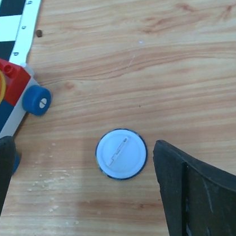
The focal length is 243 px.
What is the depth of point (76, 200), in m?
0.20
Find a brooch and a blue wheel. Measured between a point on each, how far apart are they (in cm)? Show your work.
Brooch: pixel (120, 154), depth ≈ 20.0 cm
Blue wheel: pixel (38, 99), depth ≈ 21.5 cm
Difference across the image ≈ 8.5 cm
Depth difference = 21.5 - 20.0 = 1.5 cm
Straight-line distance = √(difference across the image² + depth difference²) = √(8.5² + 1.5²) = 8.6 cm
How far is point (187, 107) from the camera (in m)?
0.20
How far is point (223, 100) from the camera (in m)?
0.20
